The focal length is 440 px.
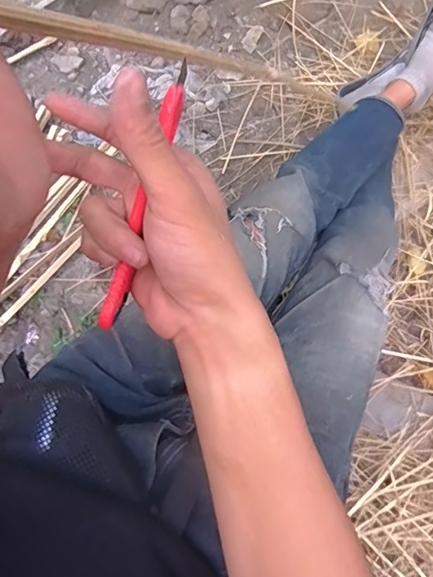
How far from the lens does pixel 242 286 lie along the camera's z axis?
0.231 metres

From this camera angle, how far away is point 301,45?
0.986 m

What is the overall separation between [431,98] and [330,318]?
68.0 cm

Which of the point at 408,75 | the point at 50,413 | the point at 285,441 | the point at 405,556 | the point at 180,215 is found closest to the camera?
the point at 180,215

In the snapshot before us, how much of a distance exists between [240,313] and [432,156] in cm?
83.2

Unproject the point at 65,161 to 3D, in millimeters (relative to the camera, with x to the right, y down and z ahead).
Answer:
(-85, -72, 247)

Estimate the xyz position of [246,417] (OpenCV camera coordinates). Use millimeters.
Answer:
(18, 70, 253)

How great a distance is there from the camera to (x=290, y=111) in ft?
3.120

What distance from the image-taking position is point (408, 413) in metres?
0.731

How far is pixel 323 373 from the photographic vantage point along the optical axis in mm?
507

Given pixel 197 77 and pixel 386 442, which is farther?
pixel 197 77

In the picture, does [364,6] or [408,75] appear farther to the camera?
[364,6]

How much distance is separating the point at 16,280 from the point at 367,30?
3.131ft

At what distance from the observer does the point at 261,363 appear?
246 millimetres

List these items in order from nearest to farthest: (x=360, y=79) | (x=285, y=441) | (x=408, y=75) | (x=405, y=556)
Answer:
(x=285, y=441) → (x=405, y=556) → (x=408, y=75) → (x=360, y=79)

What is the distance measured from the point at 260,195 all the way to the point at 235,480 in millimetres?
434

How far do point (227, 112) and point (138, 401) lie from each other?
0.734 meters

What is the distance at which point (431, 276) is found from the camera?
810 mm

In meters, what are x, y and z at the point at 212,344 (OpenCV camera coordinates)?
(-0.002, 0.029, 0.245)

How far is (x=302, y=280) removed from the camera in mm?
610

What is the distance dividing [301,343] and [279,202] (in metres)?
0.207

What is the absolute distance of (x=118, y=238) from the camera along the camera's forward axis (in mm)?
232

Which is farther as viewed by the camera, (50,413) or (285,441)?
(50,413)
